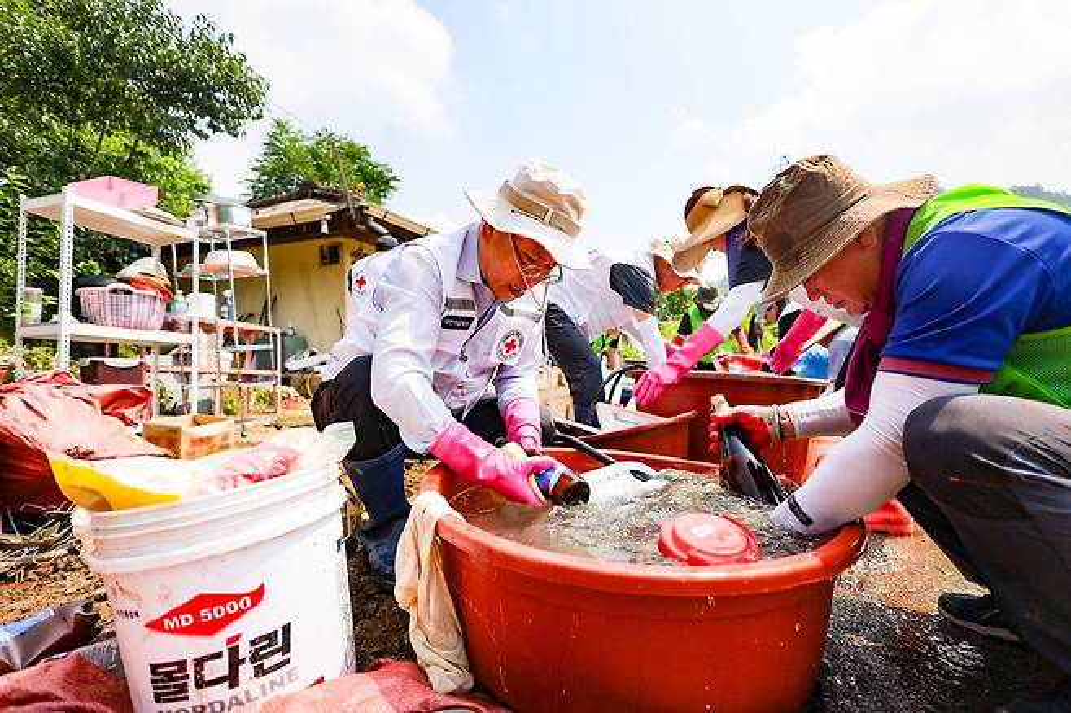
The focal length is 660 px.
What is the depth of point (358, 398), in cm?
154.0
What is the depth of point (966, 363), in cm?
98.9
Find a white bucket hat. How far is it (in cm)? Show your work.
Location: (537, 210)
Opposite edges: (466, 191), (590, 262)
Size in pixels = sqrt((590 - 466)**2 + (262 - 191)**2) = 143 px
True size ~ 32.0 cm
Distance from the camera = focal length * true size / size in pixels = 660 * 32.0 / 143 = 147.7 cm
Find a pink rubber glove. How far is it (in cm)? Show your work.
Location: (489, 464)
Opposite edges: (435, 440), (542, 502)
Size in pixels = sqrt((542 - 435)**2 + (502 - 440)**2) = 124 px
True size ~ 24.4 cm
Distance from the camera = focal length * true size / size in pixels = 660 * 24.4 / 124 = 129.9 cm
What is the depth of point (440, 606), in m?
1.140
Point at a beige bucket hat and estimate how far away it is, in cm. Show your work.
Location: (821, 215)
Opposite edges: (759, 246), (928, 174)
Size in pixels = sqrt((928 - 759)**2 + (246 - 174)**2) = 184 px
True size ~ 32.8 cm
Distance from the camera = focal length * true size / size in pixels = 660 * 32.8 / 184 = 117.7 cm
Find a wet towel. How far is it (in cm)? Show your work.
Location: (430, 598)
Opposite edges: (417, 497), (445, 692)
Size in pixels = sqrt((445 - 417)**2 + (692 - 497)**2) = 197 px
True size ~ 33.8 cm
Distance from the camera = focal length * true size / size in pixels = 660 * 33.8 / 197 = 113.2 cm
